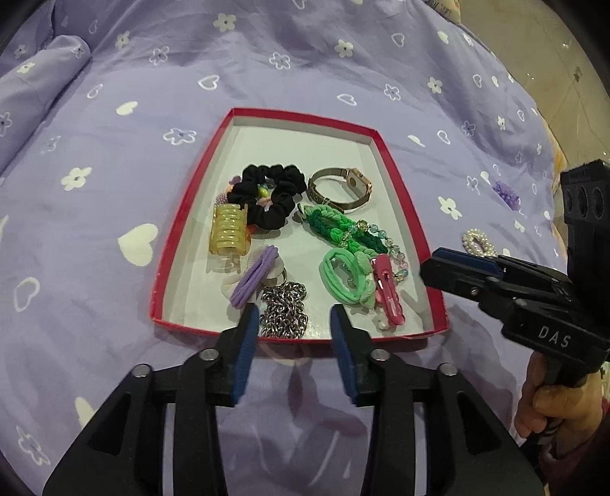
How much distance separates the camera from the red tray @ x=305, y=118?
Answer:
From the viewpoint of this photo, the red tray @ x=305, y=118 is 11.4 inches away.
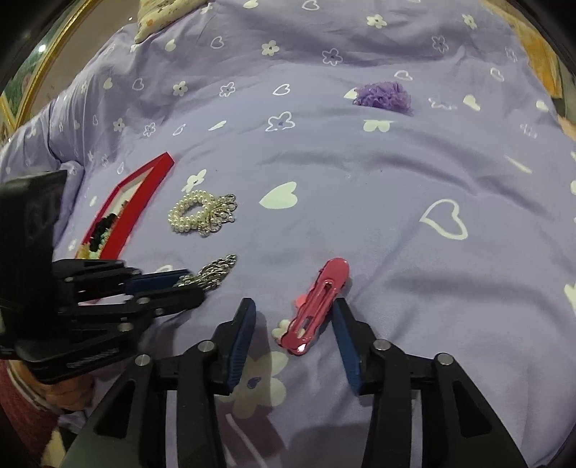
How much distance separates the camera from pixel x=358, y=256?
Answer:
From the viewpoint of this photo, pixel x=358, y=256 is 5.2 inches away.
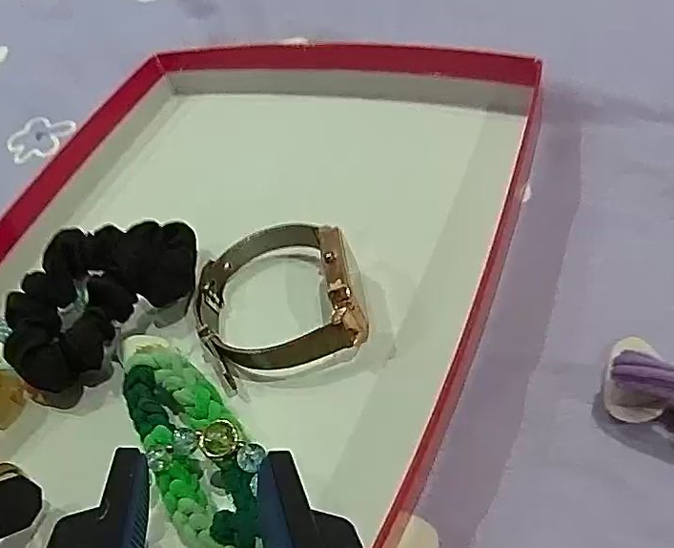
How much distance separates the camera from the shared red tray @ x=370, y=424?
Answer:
From the viewpoint of this photo, the shared red tray @ x=370, y=424 is 6.7 inches away.
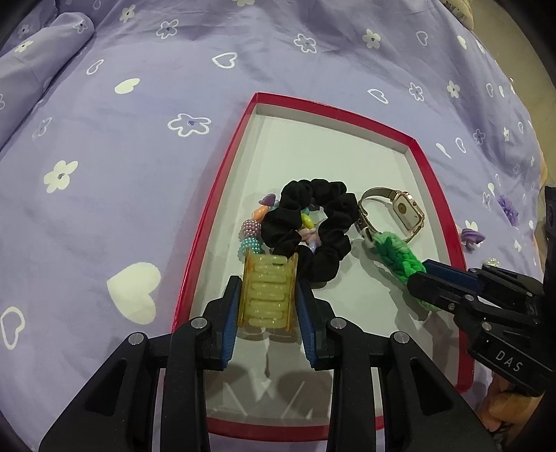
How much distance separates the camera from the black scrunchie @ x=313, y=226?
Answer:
From the viewpoint of this photo, the black scrunchie @ x=313, y=226 is 5.6 inches away.
